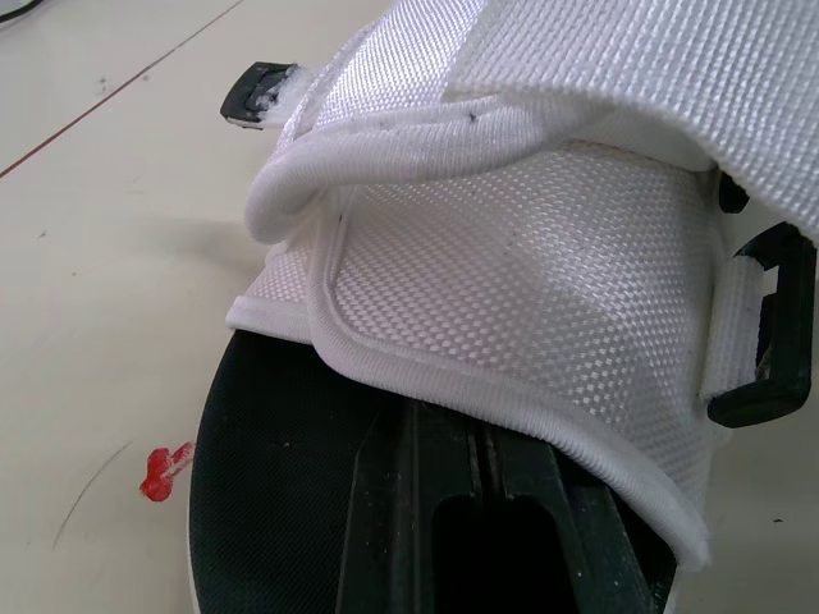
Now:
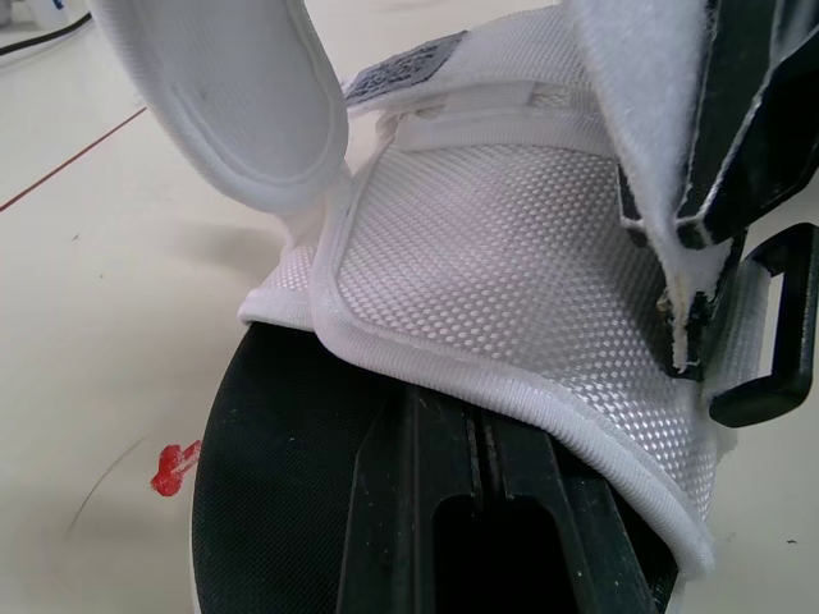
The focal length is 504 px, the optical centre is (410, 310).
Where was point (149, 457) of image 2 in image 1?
[136, 462]
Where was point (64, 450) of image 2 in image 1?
[44, 458]
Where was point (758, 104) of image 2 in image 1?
moved
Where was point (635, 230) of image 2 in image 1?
moved
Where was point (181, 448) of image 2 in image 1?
[169, 451]
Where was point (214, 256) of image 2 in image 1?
[193, 251]
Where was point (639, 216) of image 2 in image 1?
moved
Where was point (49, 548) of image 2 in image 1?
[33, 561]
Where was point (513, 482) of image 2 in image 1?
on the gripper
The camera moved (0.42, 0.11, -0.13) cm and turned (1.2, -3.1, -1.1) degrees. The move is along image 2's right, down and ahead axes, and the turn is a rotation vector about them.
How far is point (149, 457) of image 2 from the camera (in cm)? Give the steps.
In image 1: (136, 462)
Lens distortion: small
Corrected for the turn = (136, 462) rotated by (-1.2, 3.1, 1.1) degrees = (166, 464)
Shift in x = 166 - 149 = 17 px
Pixels from centre = 166 - 410 = -244 px
Depth = (focal length * move right - pixels from centre * move ahead) / shift = (504 * 0.42 - (-244) * (-0.13)) / 17 = (211.68 - 31.72) / 17 = 179.96 / 17 = 10.6 cm
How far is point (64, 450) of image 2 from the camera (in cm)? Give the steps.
In image 1: (44, 458)
Lens distortion: small
Corrected for the turn = (44, 458) rotated by (-1.2, 3.1, 1.1) degrees = (79, 457)
Shift in x = 79 - 64 = 15 px
Pixels from centre = 79 - 410 = -331 px
Depth = (focal length * move right - pixels from centre * move ahead) / shift = (504 * 0.42 - (-331) * (-0.13)) / 15 = (211.68 - 43.03) / 15 = 168.65 / 15 = 11.2 cm
